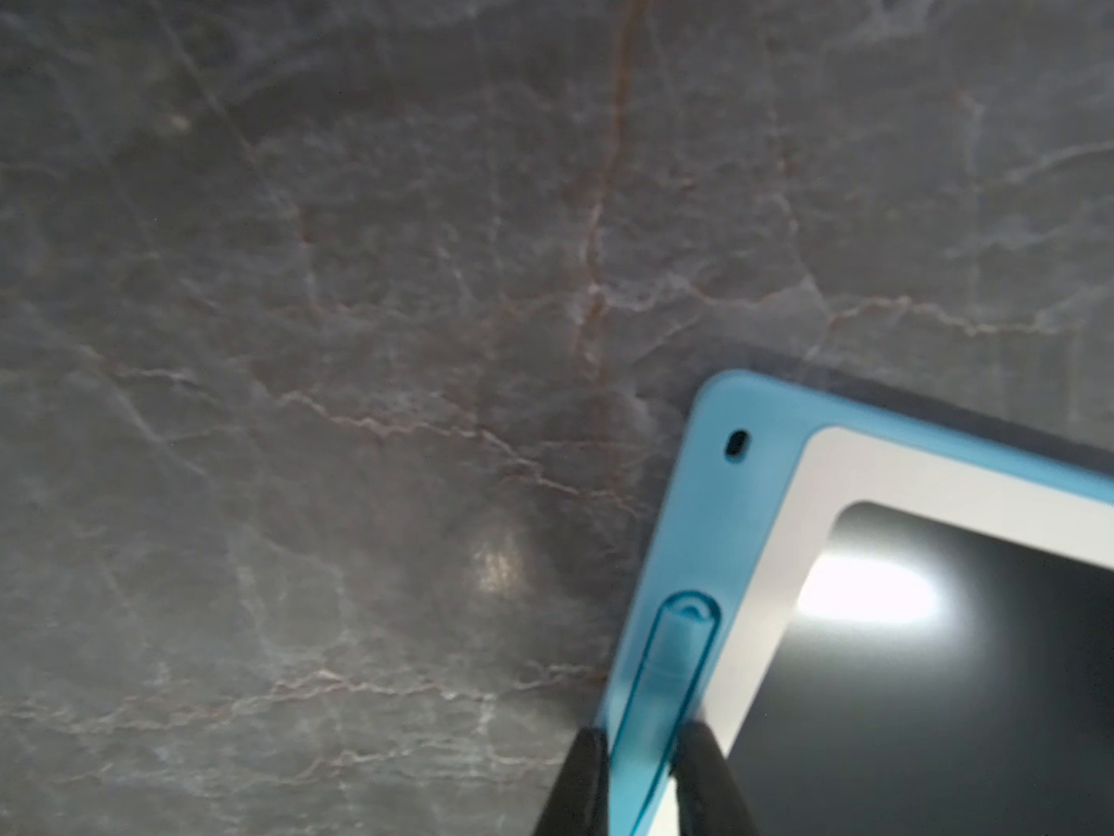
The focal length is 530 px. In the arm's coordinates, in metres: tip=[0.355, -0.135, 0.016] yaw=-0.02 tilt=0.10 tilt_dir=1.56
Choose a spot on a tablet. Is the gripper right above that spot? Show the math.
Tablet: at (1030, 681)
Where the gripper would land: (626, 755)
Offset right in the picture: about 0.066 m
Offset up in the picture: about 0.018 m
Picture right, in the arm's axes = (cos(yaw), sin(yaw)) = (cos(-0.02), sin(-0.02)) = (1.000, -0.020)
Picture up, in the arm's axes = (-sin(yaw), cos(yaw)) = (0.020, 1.000)
Move = offset right * picture right + offset up * picture up = 0.066 * (1.000, -0.020) + 0.018 * (0.020, 1.000) = (0.066, 0.017) m
Target = tip + move = (0.355, -0.135) + (0.066, 0.017) = (0.421, -0.118) m
Distance to move = sqrt(0.066^2 + 0.017^2) = 0.068 m
Lined up (within 0.02 m)? 0.068 >= 0.02, so no
